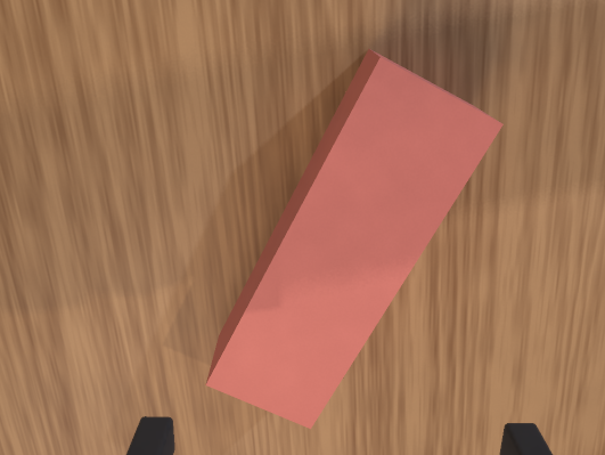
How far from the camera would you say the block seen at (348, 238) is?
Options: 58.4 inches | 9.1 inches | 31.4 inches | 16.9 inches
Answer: 9.1 inches
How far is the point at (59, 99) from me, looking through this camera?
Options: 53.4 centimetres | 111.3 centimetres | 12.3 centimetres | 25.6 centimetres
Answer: 25.6 centimetres
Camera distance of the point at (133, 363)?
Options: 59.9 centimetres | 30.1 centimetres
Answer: 30.1 centimetres
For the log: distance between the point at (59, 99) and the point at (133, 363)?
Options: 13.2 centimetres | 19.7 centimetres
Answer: 13.2 centimetres
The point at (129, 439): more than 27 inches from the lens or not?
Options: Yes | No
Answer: No
